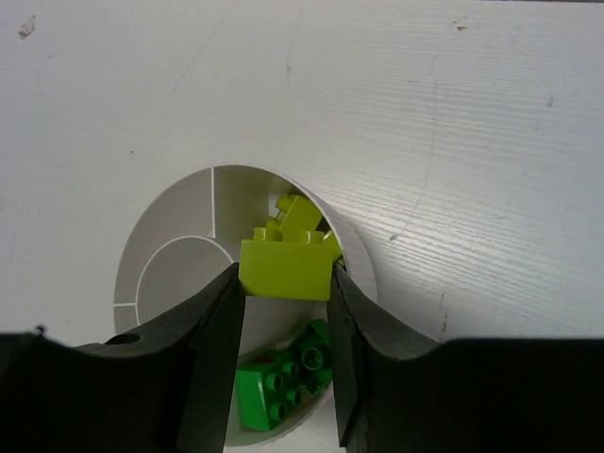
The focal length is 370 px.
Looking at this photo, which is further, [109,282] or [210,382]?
[109,282]

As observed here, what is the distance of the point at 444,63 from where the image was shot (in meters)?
0.260

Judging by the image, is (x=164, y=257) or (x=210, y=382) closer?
(x=210, y=382)

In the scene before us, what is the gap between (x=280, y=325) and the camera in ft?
0.683

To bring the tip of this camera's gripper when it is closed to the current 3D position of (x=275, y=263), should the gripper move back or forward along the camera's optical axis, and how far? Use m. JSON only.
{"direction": "back", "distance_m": 0.020}

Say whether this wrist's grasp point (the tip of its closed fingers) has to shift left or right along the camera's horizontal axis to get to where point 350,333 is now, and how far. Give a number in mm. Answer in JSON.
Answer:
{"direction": "right", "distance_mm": 17}

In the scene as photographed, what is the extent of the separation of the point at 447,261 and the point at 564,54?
0.151 m

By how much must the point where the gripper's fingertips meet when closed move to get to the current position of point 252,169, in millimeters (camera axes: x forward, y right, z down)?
(54, -21, -51)

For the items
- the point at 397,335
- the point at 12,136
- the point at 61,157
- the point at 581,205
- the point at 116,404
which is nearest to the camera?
the point at 116,404

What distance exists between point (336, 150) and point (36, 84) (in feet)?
1.288

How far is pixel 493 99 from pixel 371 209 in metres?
0.108

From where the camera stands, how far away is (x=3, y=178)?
0.435 metres

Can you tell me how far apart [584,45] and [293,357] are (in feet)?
0.860

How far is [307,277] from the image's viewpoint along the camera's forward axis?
12.9 centimetres

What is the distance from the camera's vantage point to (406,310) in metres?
0.248

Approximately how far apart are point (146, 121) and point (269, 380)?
11.23 inches

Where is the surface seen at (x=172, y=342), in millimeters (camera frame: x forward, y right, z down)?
(73, -26, 22)

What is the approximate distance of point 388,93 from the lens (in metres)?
0.272

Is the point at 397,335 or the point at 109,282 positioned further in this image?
the point at 109,282

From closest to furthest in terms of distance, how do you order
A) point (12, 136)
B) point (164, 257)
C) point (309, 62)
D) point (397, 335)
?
1. point (397, 335)
2. point (164, 257)
3. point (309, 62)
4. point (12, 136)

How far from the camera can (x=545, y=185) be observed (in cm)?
22.7

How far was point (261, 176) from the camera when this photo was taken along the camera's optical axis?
0.702 ft

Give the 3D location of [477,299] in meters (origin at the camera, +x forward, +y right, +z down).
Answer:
(0.233, 0.111, 0.043)

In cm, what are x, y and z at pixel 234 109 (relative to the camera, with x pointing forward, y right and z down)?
(32.2, -5.9, -10.8)

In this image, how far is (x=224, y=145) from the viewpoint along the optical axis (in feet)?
1.053

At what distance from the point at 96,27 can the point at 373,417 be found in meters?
0.494

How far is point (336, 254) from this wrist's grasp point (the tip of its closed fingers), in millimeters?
40
